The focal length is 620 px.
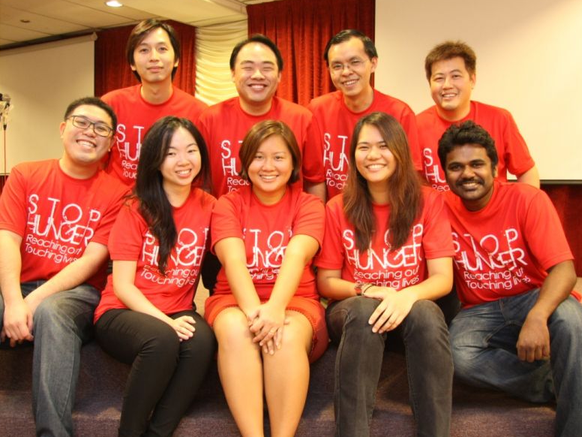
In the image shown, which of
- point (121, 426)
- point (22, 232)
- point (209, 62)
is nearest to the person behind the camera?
point (121, 426)

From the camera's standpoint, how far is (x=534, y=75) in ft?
16.0

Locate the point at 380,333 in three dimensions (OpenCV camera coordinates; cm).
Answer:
(27, 34, 187)

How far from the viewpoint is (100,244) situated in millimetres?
2216

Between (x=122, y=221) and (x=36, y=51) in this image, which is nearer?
(x=122, y=221)

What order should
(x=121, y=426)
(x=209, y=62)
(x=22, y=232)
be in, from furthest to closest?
1. (x=209, y=62)
2. (x=22, y=232)
3. (x=121, y=426)

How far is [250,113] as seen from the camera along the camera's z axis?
8.37 feet

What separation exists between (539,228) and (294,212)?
82cm

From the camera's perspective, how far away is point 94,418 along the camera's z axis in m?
2.06

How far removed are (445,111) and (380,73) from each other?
2894mm

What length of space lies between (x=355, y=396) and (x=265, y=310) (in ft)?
1.21

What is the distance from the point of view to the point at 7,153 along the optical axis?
807 centimetres

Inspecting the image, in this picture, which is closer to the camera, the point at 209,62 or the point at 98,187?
the point at 98,187

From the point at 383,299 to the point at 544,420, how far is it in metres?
0.69

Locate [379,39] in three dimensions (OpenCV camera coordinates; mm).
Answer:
(773, -1571, 5480)

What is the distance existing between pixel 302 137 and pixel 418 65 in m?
3.12

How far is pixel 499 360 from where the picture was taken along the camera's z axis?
2.08 metres

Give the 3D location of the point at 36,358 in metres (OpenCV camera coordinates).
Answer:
(-0.80, 0.44, 1.96)

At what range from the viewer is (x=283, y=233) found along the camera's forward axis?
2.16 meters

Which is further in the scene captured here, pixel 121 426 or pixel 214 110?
pixel 214 110

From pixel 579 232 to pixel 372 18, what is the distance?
2.53 meters

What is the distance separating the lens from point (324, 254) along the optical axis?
2156 mm

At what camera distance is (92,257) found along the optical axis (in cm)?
220
